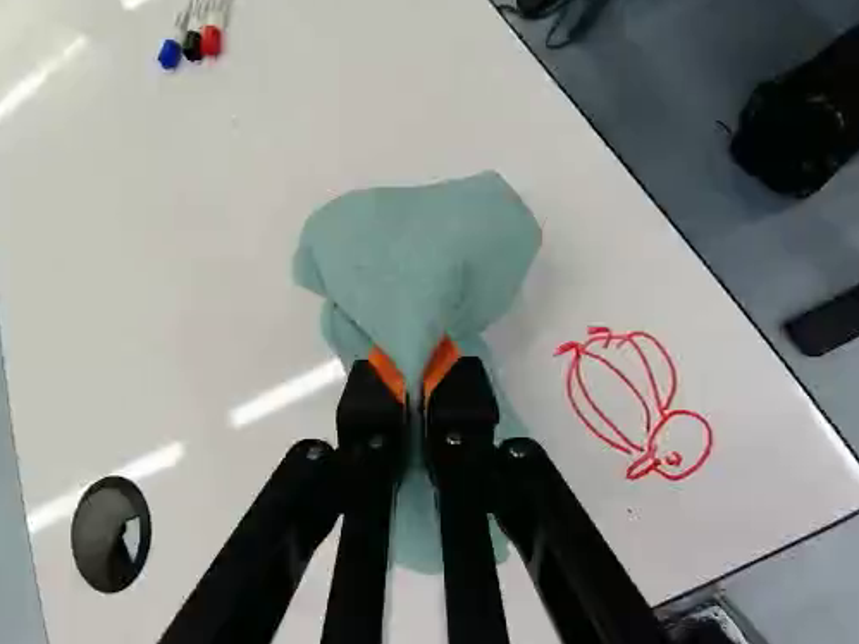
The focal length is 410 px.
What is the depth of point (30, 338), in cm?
42.3
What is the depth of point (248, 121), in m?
0.404
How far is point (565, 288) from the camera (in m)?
0.286
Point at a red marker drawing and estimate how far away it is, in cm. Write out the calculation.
Pixel: (637, 403)
Edges: (587, 431), (678, 379)
Apparent size = √((678 − 587)² + (431 − 379)²) = 105 px
Actual size ≈ 6.4 cm
Depth = focal length × actual size / apparent size = 410 × 6.4 / 105 = 25.0 cm
